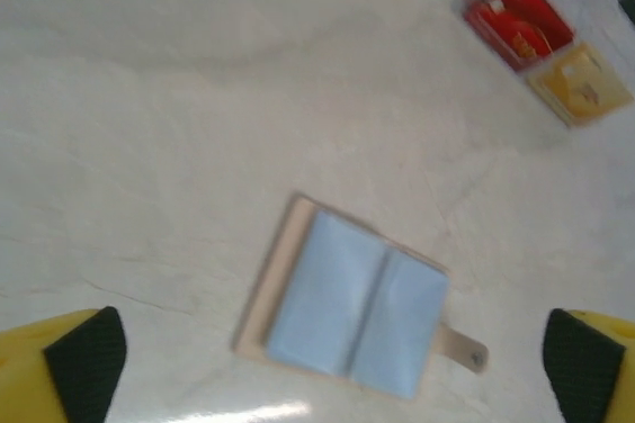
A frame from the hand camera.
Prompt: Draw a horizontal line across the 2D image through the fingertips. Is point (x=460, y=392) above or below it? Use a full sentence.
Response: Point (x=460, y=392) appears below the fingertips in the 2D image.

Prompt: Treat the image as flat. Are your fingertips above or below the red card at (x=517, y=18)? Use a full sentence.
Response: In the image, the fingertips are below the red card at (x=517, y=18).

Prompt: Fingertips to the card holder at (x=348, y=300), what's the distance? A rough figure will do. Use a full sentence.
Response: Measured from the fingertips, the card holder at (x=348, y=300) is 8 in away.

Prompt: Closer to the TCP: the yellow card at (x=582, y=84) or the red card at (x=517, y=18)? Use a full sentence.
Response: In the comparison of the yellow card at (x=582, y=84) and the red card at (x=517, y=18), the gripper's nearest is the red card.

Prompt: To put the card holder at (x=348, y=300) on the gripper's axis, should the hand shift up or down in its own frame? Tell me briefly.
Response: You'd move down.

